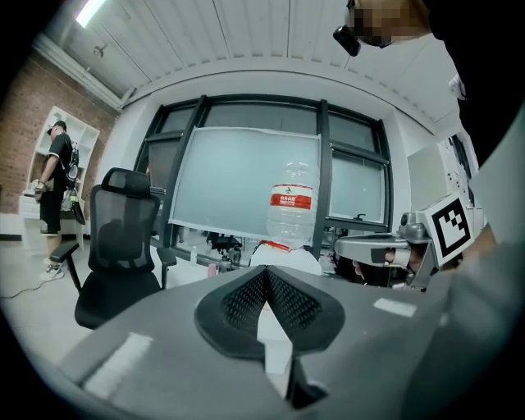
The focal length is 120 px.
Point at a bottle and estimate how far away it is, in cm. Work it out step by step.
Location: (290, 223)
Edges: (287, 246), (299, 162)
Span in pixels = sqrt((299 - 287)**2 + (246 - 162)**2) = 85 px
Real span ~ 37.9 cm
Distance from the camera = focal length * real span / span in pixels = 120 * 37.9 / 85 = 53.5 cm
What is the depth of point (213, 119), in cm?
140.2
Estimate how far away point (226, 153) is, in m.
1.288
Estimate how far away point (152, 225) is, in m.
0.711
